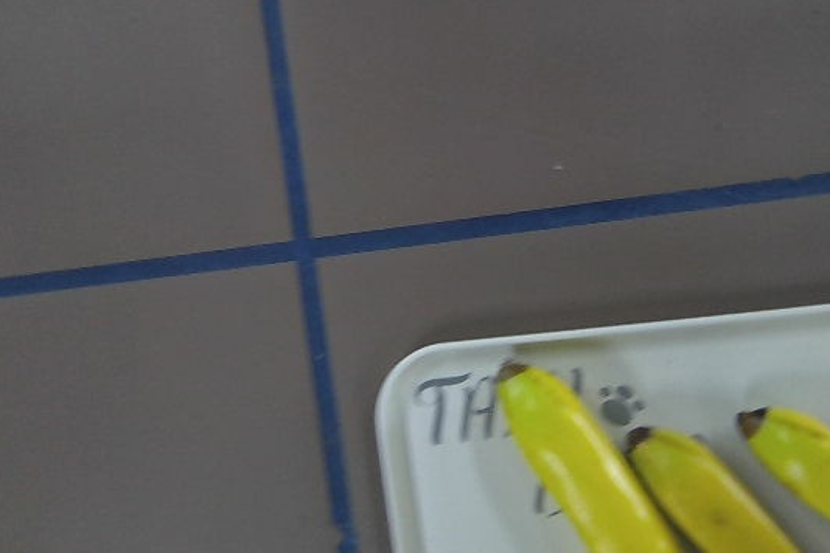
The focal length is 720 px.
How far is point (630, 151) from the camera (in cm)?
34.5
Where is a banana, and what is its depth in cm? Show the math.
Pixel: (574, 459)
Endpoints: (547, 489), (612, 443)
Size in the image = √((612 − 547)² + (489 − 443)²) = 80 px
Actual size ≈ 3.4 cm
Distance from the camera = focal length × actual size / size in the image = 720 × 3.4 / 80 = 30.6 cm
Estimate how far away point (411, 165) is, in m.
0.35
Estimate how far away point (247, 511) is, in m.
0.35
